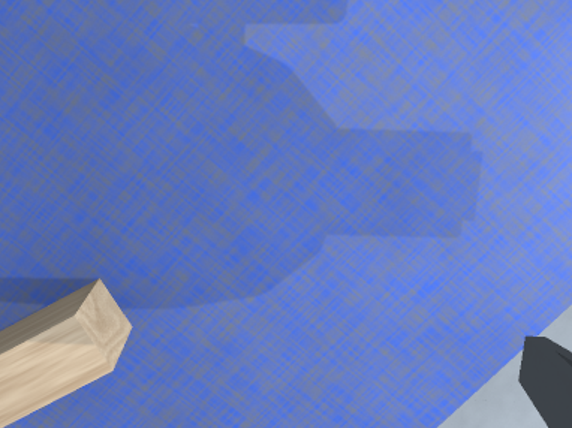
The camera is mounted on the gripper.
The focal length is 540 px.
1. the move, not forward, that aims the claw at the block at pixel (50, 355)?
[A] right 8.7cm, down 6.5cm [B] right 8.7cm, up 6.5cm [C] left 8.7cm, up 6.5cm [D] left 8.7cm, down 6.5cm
[D]
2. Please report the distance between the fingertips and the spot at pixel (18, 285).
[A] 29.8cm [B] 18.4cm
[B]
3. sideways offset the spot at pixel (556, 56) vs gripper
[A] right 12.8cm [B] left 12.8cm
[A]
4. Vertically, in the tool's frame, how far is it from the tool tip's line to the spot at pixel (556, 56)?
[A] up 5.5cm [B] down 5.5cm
[A]
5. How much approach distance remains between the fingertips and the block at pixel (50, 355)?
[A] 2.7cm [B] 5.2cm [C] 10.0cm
[C]
